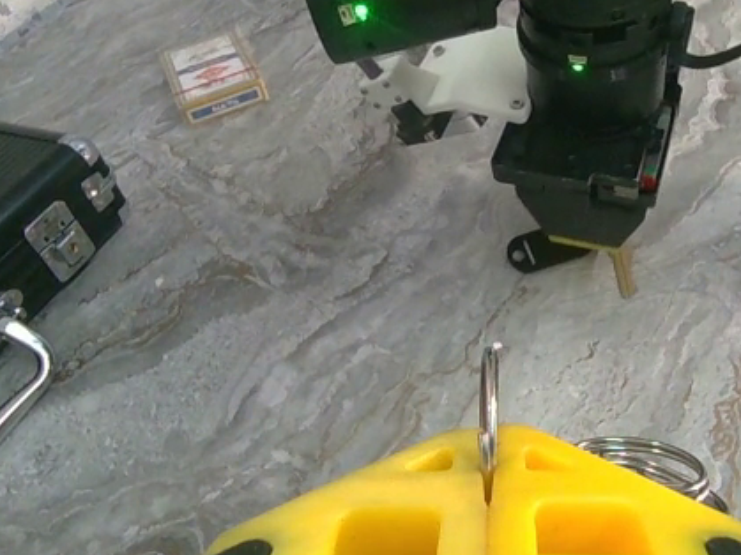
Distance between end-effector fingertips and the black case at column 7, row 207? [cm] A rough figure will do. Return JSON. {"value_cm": 35}
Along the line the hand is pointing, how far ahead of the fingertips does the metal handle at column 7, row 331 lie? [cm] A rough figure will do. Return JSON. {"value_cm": 21}
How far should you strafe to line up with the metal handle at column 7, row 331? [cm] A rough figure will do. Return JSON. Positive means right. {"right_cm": -23}
